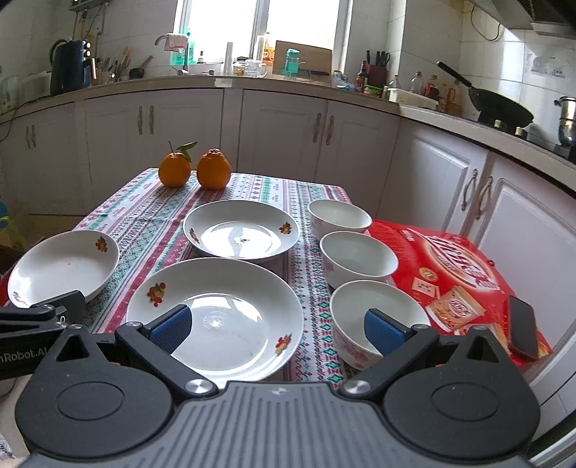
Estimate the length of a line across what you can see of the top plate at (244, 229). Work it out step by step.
Actual size ≈ 18.1 cm
Edge pixels: (183, 223), (298, 236)
Apparent size = √((298 − 183)² + (236 − 223)²) = 116 px
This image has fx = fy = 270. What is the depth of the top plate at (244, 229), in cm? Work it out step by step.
Depth = focal length × actual size / apparent size = 270 × 18.1 / 116 = 42.1 cm
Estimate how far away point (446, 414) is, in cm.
4.1
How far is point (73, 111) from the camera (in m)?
0.941
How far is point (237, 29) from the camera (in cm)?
127.5
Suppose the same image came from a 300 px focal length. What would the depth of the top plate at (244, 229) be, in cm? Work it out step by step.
Depth = focal length × actual size / apparent size = 300 × 18.1 / 116 = 46.8 cm
